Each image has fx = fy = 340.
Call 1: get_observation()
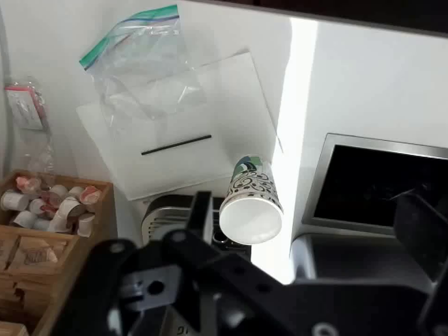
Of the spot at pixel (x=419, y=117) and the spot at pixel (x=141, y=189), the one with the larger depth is the spot at pixel (x=141, y=189).
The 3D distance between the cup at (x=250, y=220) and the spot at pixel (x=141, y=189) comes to 24.4cm.
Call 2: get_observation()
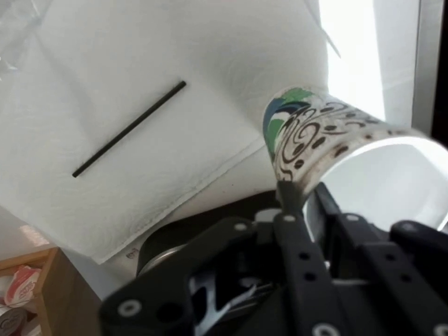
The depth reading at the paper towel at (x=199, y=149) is 28.4cm.
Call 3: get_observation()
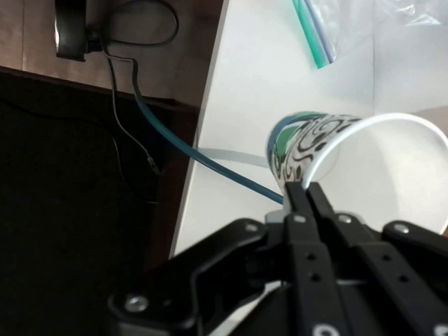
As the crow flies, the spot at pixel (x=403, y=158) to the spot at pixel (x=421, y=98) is 21.1cm.
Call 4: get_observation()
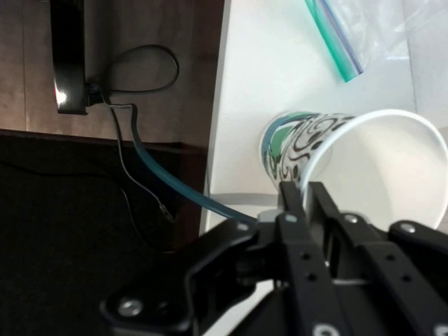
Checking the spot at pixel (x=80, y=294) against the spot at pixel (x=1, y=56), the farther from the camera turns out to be the spot at pixel (x=80, y=294).
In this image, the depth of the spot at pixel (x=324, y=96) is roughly 26.9cm.
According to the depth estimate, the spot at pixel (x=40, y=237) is 113.3cm from the camera.
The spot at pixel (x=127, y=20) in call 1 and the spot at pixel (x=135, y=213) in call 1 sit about 34.8cm from each other.
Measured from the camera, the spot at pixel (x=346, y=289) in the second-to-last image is 9.2cm away.
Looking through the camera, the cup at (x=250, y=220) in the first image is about 44.1cm away.
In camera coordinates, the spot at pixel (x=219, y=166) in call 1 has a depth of 56.2cm.
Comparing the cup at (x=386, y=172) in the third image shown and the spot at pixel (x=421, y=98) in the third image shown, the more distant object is the spot at pixel (x=421, y=98) in the third image shown.
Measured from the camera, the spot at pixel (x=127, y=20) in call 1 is 42.2cm away.
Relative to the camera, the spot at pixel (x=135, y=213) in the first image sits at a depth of 64.3cm.
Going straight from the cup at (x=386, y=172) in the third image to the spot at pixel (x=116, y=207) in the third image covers 120.2cm.
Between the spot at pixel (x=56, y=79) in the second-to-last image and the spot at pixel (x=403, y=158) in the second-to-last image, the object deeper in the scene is the spot at pixel (x=56, y=79) in the second-to-last image.
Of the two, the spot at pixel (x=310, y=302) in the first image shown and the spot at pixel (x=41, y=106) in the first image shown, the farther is the spot at pixel (x=41, y=106) in the first image shown.
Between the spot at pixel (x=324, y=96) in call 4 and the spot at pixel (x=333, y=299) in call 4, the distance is 21.8cm.
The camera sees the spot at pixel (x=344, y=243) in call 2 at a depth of 11.7cm.
